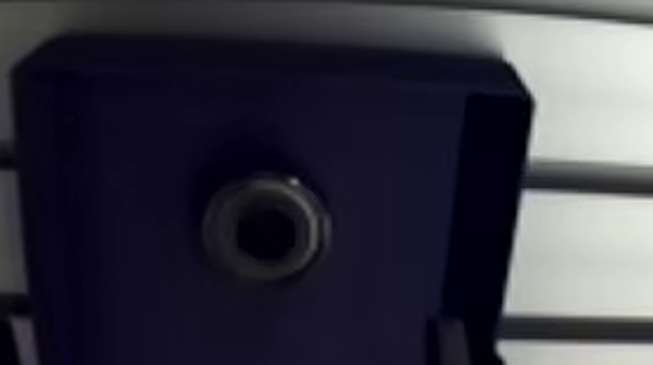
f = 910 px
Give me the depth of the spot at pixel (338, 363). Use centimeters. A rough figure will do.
About 27 cm.
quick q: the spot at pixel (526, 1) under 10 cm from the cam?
nope
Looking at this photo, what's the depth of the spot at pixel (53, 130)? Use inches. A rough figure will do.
9 in, roughly.
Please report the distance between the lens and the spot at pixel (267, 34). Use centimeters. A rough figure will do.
Roughly 24 cm from the viewpoint.
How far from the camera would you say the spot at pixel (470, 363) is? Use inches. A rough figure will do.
The camera is 6 in from the spot at pixel (470, 363).
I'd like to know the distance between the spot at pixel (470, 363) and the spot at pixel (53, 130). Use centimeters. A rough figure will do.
That's roughly 14 cm.
